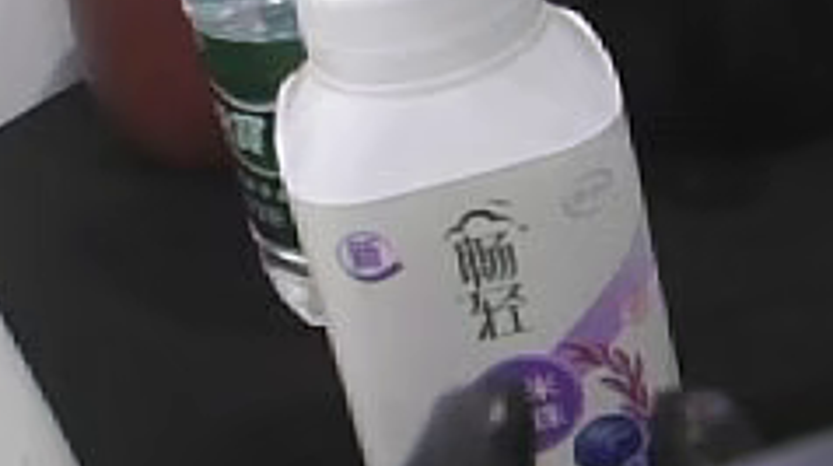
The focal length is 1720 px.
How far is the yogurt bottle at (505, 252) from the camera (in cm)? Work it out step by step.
True size ≈ 5.3 cm
Endpoints: (320, 303), (644, 215)
Apparent size = √((644 − 320)² + (303 − 215)²) = 336 px
Depth = focal length × true size ÷ apparent size = 1720 × 5.3 ÷ 336 = 27.1 cm
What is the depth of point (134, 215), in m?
0.437
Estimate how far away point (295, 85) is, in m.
0.280
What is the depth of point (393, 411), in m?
0.272
